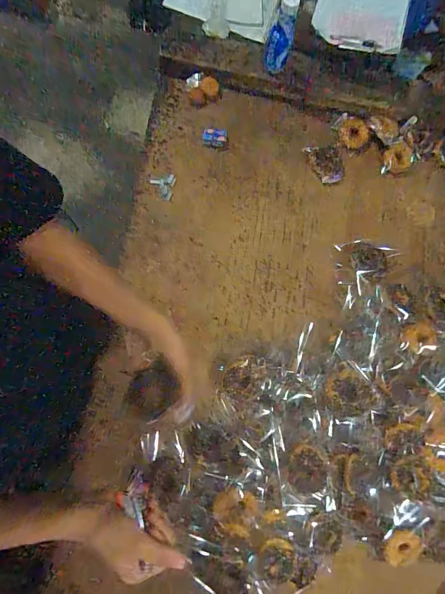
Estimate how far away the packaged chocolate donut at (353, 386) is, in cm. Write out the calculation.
Opposite edges: (330, 373), (369, 410)
Physical size ≈ 12.2 cm
Apparent size = √((369 − 330)² + (410 − 373)²) = 54 px
Focal length ≈ 350 px
Distance = focal length × physical size / apparent size = 350 × 12.2 / 54 = 79.1 cm
